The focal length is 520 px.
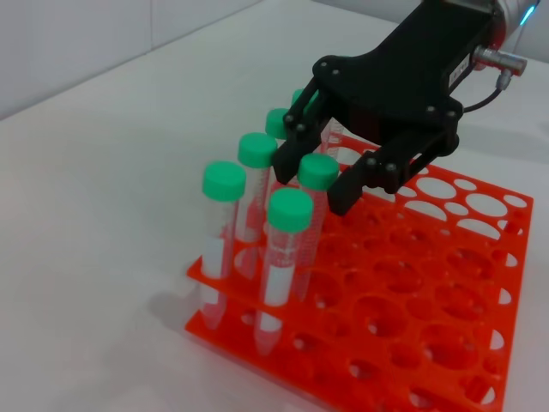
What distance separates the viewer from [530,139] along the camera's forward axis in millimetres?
587

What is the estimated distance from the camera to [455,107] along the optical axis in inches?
10.18

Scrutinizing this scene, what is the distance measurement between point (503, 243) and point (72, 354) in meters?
0.278

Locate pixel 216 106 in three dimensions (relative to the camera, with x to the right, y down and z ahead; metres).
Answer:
(-0.055, -0.108, 0.556)

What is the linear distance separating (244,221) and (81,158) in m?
0.211

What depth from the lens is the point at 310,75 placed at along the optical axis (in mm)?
654

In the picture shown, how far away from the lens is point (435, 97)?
0.263 metres

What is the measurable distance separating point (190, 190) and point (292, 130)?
172 mm

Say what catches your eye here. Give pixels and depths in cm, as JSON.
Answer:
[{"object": "tube", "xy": [316, 176], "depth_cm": 26.4}, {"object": "rack", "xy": [446, 287], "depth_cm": 31.3}]

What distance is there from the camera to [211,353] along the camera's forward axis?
0.308 metres

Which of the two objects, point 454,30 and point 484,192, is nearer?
point 454,30

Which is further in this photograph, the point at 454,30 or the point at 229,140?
the point at 229,140

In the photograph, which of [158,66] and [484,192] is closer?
[484,192]

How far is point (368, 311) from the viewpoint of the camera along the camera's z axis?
0.298 meters

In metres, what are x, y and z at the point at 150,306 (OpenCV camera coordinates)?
(-0.074, 0.062, 0.330)

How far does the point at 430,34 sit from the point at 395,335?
16.3 cm

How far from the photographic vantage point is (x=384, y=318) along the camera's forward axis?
0.961ft

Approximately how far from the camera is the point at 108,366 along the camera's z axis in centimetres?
29.3
